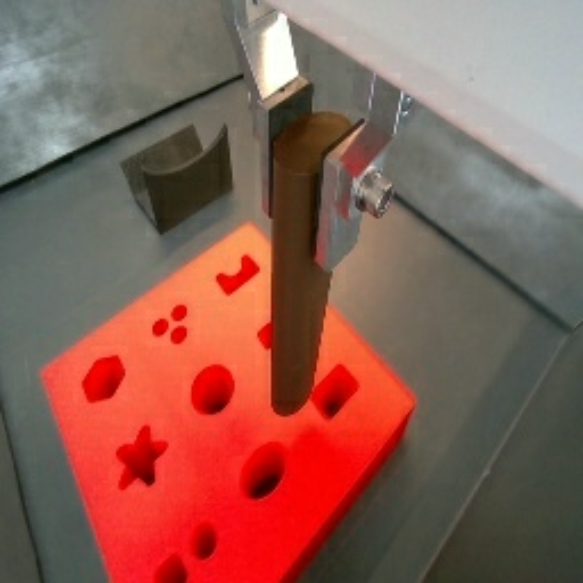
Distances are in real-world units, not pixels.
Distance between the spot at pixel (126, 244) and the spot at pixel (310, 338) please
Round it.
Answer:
36 centimeters
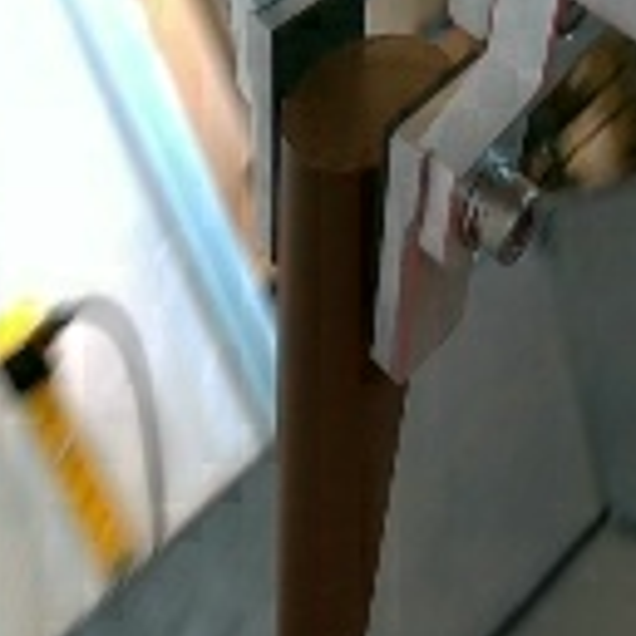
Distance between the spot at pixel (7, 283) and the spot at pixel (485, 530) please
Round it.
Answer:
42 centimeters
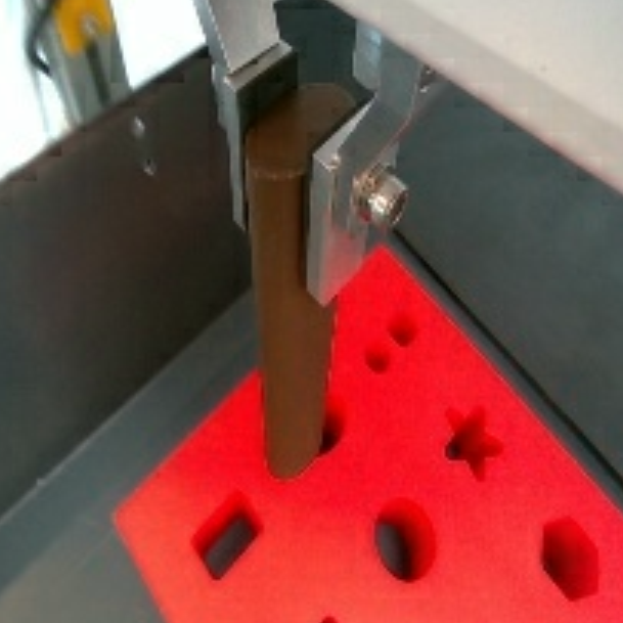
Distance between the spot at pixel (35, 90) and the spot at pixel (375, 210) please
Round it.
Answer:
28 centimeters
